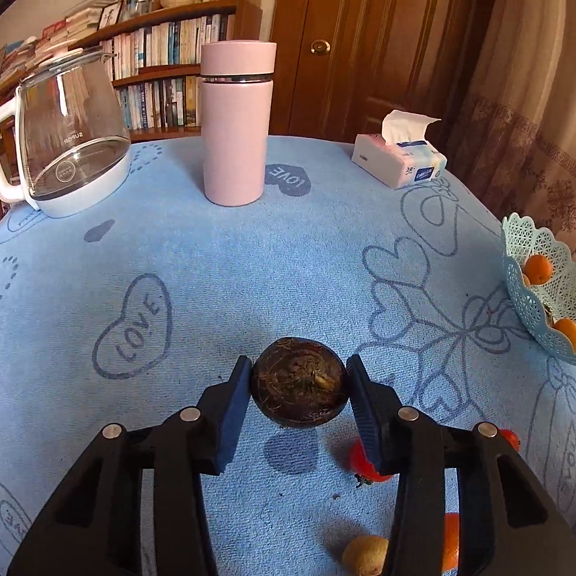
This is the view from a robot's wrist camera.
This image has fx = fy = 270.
Query: need width of the dark brown round fruit
I need it in inches. Tell me briefly.
Result: 1.6 in, roughly.
Query: Hey, which is nearer the camera, the tissue box or the pink flask? Tell me briefly.
Result: I'd say the pink flask.
